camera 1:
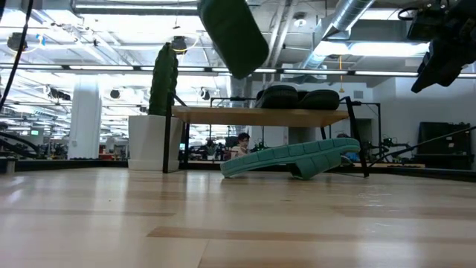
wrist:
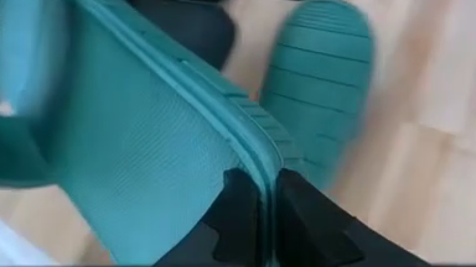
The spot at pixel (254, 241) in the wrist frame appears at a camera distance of 0.069 m.
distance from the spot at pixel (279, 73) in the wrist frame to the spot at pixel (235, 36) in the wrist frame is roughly 0.102 m
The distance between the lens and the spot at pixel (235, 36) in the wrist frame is 0.307 m.
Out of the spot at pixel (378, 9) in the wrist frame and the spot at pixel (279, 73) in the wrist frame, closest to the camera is the spot at pixel (279, 73) in the wrist frame.
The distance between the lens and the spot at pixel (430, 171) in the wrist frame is 0.376 m.
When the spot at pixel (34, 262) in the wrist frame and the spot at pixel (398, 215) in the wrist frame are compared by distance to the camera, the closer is the spot at pixel (34, 262) in the wrist frame.
